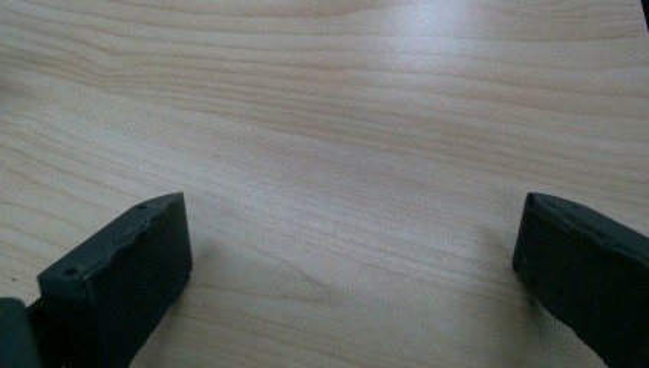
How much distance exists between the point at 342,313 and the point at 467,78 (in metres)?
0.099

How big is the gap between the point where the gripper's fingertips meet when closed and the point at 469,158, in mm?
43

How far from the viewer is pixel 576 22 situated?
0.143 meters

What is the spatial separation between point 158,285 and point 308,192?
0.168 feet

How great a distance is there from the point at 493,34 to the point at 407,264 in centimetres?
10.7

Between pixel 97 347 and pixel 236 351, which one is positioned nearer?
pixel 97 347

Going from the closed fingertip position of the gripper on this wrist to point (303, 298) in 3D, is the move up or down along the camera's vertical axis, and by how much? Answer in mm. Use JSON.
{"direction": "down", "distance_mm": 25}

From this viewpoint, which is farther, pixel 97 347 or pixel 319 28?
pixel 319 28

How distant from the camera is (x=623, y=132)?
0.386 feet

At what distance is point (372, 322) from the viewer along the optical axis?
0.295 feet

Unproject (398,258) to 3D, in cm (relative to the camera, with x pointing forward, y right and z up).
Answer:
(9.8, 2.2, -2.2)

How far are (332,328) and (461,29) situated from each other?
0.129 meters

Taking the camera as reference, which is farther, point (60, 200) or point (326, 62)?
point (326, 62)

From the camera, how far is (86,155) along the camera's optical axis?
0.374 ft

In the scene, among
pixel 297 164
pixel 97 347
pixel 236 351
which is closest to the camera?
pixel 97 347

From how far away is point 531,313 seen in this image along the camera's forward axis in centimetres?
9.1

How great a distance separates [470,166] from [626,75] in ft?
0.263

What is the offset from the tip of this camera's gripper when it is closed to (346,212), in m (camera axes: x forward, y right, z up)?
(-0.008, -0.002, -0.002)

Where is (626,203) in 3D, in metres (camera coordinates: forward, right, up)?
(0.105, 0.097, -0.006)

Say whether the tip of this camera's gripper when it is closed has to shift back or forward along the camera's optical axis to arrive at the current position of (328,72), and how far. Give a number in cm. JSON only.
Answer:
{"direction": "forward", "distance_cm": 1.8}

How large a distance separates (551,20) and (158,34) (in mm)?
169

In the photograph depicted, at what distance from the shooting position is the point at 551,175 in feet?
0.361

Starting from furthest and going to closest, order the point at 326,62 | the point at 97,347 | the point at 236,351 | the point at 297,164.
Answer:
the point at 326,62 > the point at 297,164 > the point at 236,351 > the point at 97,347

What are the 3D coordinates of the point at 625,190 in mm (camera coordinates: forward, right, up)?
(107, 98, -2)

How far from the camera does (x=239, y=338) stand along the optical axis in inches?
3.49

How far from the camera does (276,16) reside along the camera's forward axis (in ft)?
0.476

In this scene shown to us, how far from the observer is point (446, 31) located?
0.461 feet
